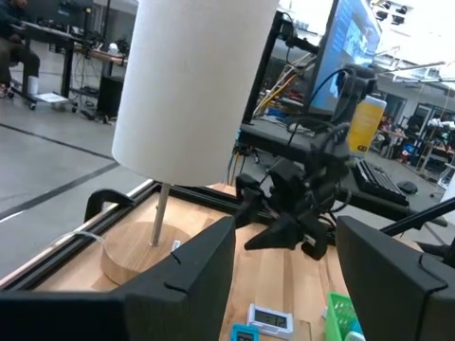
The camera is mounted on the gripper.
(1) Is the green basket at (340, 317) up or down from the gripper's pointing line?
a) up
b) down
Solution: b
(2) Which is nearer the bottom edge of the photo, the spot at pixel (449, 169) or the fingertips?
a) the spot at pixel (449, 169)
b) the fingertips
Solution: b
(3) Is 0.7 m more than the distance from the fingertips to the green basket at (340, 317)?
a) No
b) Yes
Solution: b
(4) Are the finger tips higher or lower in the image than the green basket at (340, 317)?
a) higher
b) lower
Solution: a
